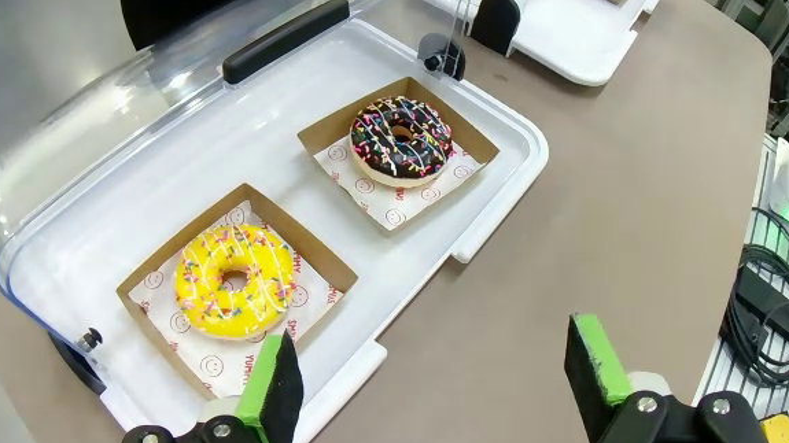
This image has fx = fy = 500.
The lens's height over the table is 37.9 cm.
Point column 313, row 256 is 2.4 cm above the table.
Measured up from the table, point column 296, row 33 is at 20.2 cm.
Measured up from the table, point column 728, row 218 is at 0.0 cm.
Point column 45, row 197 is 18.3 cm above the table.
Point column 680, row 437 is 28.7 cm above the table.
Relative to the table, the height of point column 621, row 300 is 0.0 cm.
